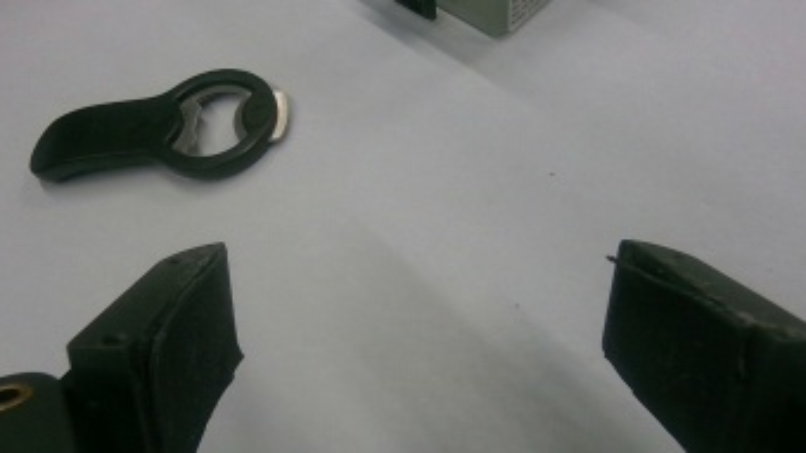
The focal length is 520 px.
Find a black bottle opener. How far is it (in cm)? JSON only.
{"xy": [112, 136], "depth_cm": 18.0}
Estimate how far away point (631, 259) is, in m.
0.090
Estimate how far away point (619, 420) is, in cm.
11.6
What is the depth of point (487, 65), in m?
0.172
